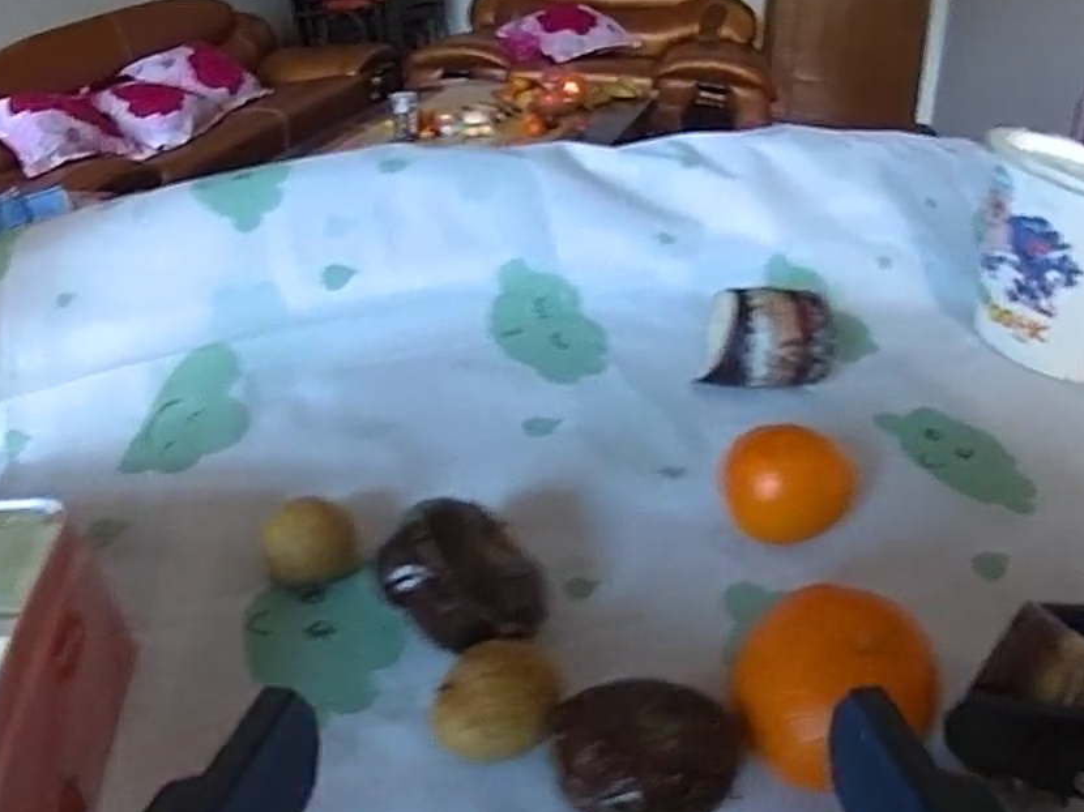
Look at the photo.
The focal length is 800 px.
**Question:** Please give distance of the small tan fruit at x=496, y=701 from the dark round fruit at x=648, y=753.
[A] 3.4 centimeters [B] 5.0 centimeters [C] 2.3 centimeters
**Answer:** A

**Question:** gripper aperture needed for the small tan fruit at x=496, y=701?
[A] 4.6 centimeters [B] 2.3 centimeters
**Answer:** B

